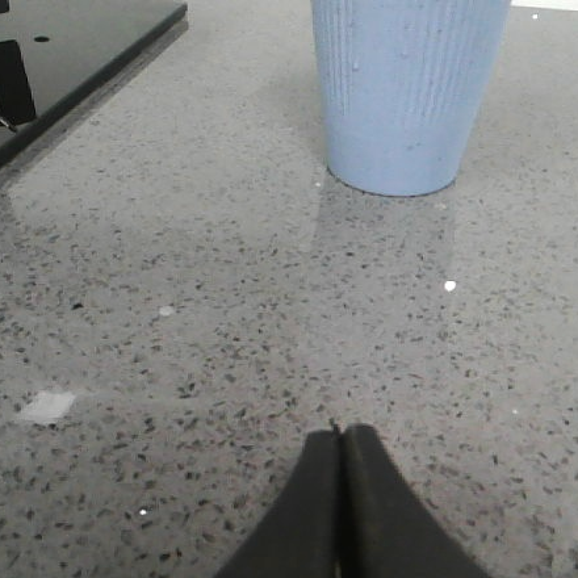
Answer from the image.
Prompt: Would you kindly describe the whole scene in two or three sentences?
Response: A pale blue ribbed container, like a cup, stands on a glossy grey speckled surface. A dark flat object with a black item on it is partly visible at the upper left. The dark tip of what appears to be a gripper is in the foreground at the bottom.

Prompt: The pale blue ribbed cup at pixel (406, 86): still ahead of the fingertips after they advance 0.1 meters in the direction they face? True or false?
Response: true

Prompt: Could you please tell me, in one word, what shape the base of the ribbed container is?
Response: Round

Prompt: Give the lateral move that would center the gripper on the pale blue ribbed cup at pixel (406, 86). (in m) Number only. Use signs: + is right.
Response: 0.022

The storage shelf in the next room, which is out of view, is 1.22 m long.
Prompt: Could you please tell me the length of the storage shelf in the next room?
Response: The storage shelf in the next room is 1.22 m long.

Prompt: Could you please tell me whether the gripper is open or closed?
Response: The gripper appears to be closed.

